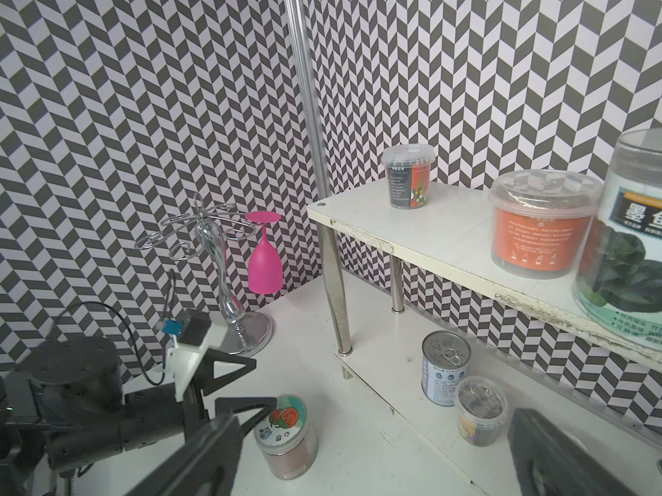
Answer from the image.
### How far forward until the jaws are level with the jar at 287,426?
about 20.7 cm

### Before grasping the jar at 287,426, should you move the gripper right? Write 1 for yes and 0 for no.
0

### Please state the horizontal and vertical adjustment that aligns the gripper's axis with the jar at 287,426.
11.1 cm to the left, then 30.5 cm down

